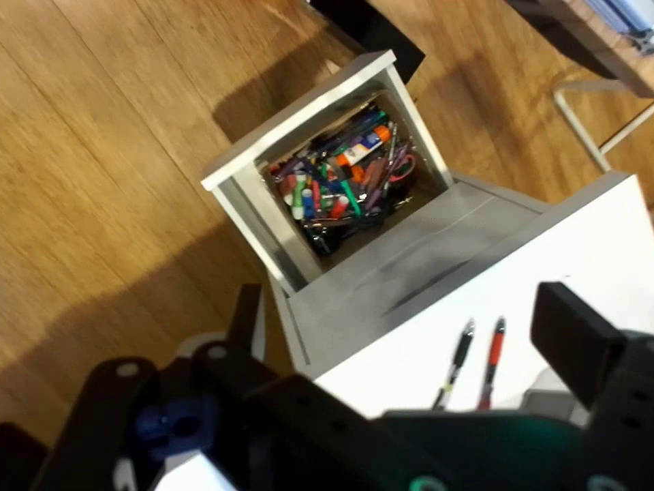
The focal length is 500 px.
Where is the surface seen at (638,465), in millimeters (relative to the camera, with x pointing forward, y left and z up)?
(75, -45, -32)

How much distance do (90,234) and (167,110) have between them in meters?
0.346

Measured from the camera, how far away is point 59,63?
3.386 ft

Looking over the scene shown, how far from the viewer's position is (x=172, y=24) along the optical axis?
1058 millimetres

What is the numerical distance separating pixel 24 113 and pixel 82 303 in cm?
45.9

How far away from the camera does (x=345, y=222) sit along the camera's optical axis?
858mm

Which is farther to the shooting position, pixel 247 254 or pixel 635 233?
pixel 247 254

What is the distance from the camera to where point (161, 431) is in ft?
0.354

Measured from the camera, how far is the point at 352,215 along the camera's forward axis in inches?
33.71

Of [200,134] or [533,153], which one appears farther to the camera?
[533,153]

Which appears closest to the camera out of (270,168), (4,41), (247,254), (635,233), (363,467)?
(363,467)

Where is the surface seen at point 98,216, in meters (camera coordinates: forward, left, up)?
(1.151, 0.538, 0.068)

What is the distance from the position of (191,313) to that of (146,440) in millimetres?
1223

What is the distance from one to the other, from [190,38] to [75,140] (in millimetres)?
338

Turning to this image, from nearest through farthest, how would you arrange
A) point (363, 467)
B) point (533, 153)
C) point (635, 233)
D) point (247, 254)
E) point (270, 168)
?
point (363, 467) → point (635, 233) → point (270, 168) → point (247, 254) → point (533, 153)

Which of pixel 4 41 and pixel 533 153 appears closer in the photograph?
pixel 4 41

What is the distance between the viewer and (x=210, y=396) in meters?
0.107

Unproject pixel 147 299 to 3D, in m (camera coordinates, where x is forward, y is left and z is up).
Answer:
(1.239, 0.453, -0.135)

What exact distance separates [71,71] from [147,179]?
272 mm

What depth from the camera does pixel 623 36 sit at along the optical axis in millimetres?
438

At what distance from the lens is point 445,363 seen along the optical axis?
575mm

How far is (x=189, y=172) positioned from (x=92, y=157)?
0.216 metres

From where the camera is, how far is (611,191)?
55.0 cm
